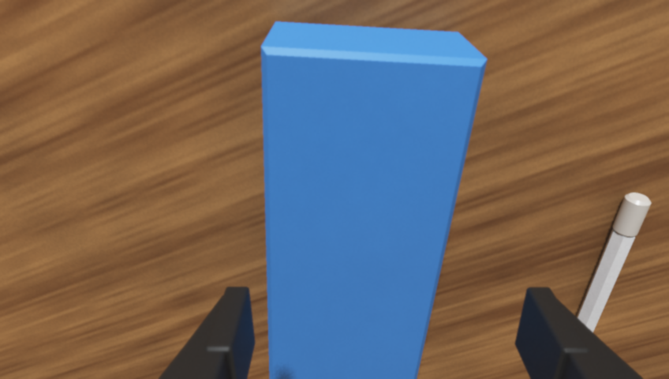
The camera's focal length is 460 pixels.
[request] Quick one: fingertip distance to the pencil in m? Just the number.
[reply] 0.109
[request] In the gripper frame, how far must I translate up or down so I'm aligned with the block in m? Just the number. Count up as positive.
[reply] +0.017
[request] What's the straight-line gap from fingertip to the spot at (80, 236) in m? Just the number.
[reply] 0.126
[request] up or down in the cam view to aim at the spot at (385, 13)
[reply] up
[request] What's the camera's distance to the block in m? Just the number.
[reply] 0.124
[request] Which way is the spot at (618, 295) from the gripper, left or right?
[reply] right
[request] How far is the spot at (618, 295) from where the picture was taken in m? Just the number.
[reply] 0.186
